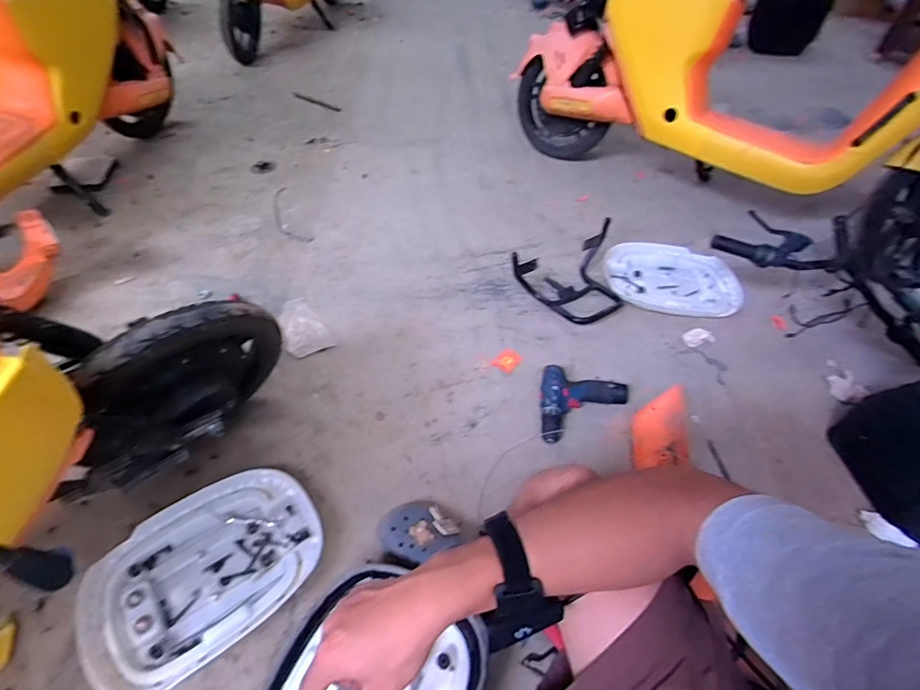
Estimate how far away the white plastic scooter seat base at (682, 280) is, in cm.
135.6
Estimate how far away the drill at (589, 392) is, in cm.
102.6
